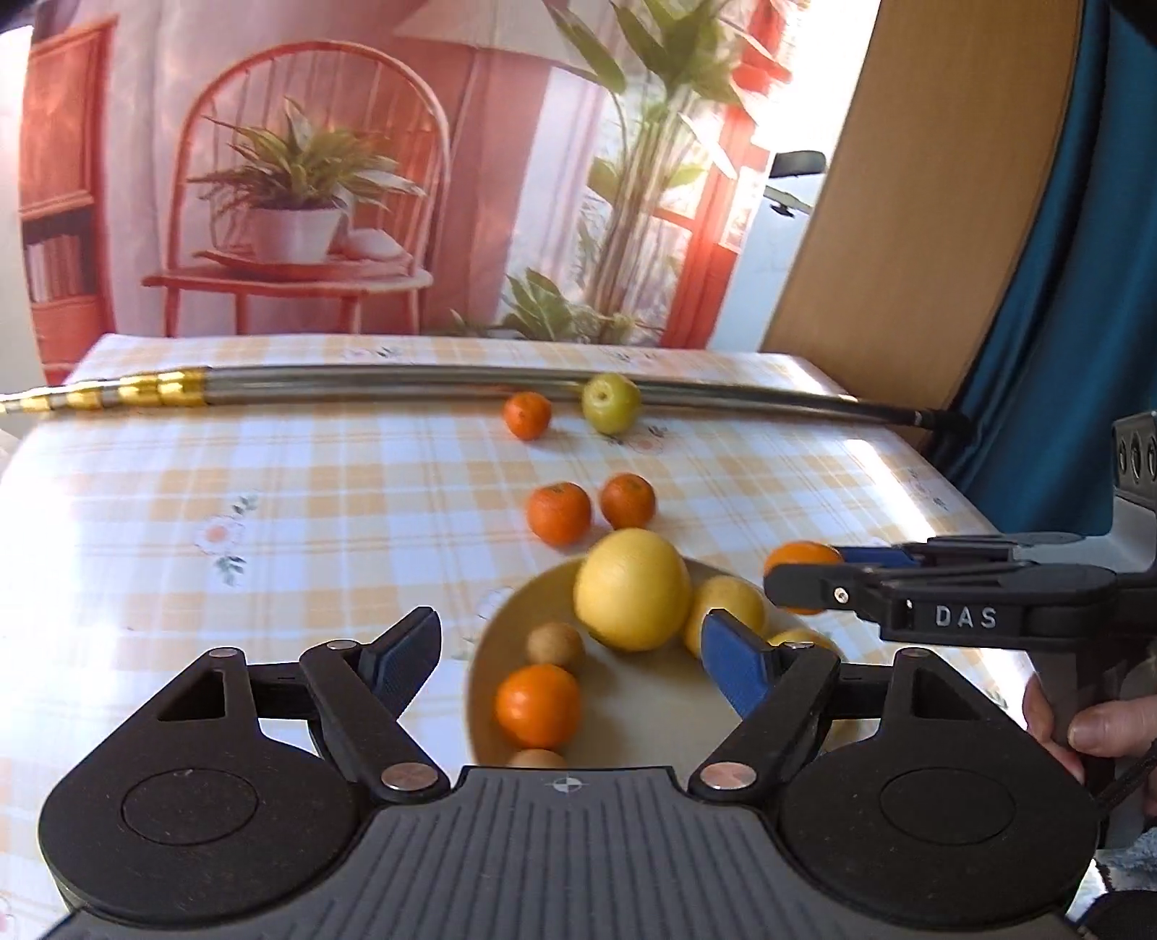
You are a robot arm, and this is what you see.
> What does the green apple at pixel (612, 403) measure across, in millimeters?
Probably around 49 mm.
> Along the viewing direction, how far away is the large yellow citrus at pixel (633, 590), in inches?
It's 9.4 in away.
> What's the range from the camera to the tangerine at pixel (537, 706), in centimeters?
Its depth is about 19.9 cm.
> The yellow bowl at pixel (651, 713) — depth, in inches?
Maybe 9.5 in.
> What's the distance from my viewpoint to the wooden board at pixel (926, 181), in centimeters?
The camera is 54.4 cm from the wooden board at pixel (926, 181).
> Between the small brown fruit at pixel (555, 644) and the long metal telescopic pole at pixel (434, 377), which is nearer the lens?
The closer one is the small brown fruit.
